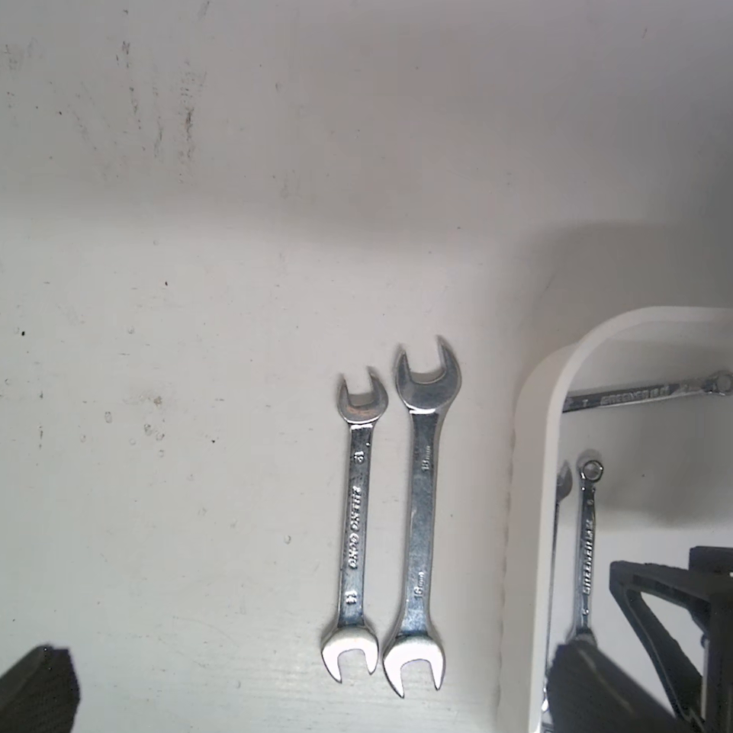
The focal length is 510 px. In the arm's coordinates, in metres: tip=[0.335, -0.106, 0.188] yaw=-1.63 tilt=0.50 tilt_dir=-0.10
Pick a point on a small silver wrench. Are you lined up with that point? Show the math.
Small silver wrench: pixel (723, 380)
Spot straight below the gripper: (311, 487)
Gap right in the picture ≈ 0.222 m
Gap up in the picture ≈ 0.052 m
Picture right, in the arm's axes = (cos(yaw), sin(yaw)) = (cos(-1.63), sin(-1.63)) = (-0.059, -0.998)
Picture up, in the arm's axes = (-sin(yaw), cos(yaw)) = (0.998, -0.059)
Move = gap right · picture right + gap up · picture up = 0.222 · (-0.059, -0.998) + 0.052 · (0.998, -0.059) = (0.039, -0.225) m
Goal = tip + move = (0.335, -0.106) + (0.039, -0.225) = (0.374, -0.331) m
Distance to move = √(0.039² + (-0.225)²) = 0.228 m
Lined up (within 0.02 m)? 0.228 ≥ 0.02, so no
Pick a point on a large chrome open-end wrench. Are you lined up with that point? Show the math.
Large chrome open-end wrench: pixel (428, 393)
Spot straight below the gripper: (311, 487)
Gap right in the picture ≈ 0.062 m
Gap up in the picture ≈ 0.047 m
Picture right, in the arm's axes = (cos(yaw), sin(yaw)) = (cos(-1.63), sin(-1.63)) = (-0.059, -0.998)
Picture up, in the arm's axes = (-sin(yaw), cos(yaw)) = (0.998, -0.059)
Move = gap right · picture right + gap up · picture up = 0.062 · (-0.059, -0.998) + 0.047 · (0.998, -0.059) = (0.043, -0.065) m
Goal = tip + move = (0.335, -0.106) + (0.043, -0.065) = (0.378, -0.171) m
Distance to move = √(0.043² + (-0.065)²) = 0.078 m
Lined up (within 0.02 m)? 0.078 ≥ 0.02, so no
